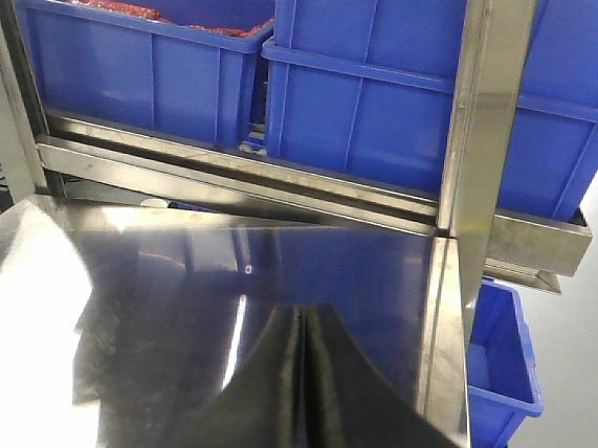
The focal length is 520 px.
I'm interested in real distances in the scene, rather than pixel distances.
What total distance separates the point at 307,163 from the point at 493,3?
309 millimetres

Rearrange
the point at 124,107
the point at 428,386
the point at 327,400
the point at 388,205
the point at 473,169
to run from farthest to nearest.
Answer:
1. the point at 124,107
2. the point at 388,205
3. the point at 473,169
4. the point at 428,386
5. the point at 327,400

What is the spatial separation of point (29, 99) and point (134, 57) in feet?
0.505

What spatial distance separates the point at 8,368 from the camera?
45.7 cm

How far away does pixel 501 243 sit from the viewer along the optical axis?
693 mm

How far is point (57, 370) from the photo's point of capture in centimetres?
45.3

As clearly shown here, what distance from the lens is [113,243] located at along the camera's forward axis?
0.620m

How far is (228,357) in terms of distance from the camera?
0.470 metres

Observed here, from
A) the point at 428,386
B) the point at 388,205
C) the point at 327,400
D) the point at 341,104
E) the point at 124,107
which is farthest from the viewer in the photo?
the point at 124,107

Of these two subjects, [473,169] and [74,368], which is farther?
[473,169]

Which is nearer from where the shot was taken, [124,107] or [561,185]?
[561,185]

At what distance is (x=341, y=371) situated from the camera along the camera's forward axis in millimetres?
87

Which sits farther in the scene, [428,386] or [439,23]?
[439,23]

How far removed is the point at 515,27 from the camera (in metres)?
0.507

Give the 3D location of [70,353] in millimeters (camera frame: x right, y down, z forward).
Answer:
(-203, 115, 467)

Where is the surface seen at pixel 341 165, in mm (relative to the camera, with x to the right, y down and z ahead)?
(59, -80, 705)

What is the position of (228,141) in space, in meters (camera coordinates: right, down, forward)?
(-0.100, -0.118, 0.738)

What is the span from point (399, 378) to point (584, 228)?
1.222ft

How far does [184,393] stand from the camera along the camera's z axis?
0.435 metres

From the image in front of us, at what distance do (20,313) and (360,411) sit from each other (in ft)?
1.716

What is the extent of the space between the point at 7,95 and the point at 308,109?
0.408 m

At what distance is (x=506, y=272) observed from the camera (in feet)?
2.390

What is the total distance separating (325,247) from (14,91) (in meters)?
0.469
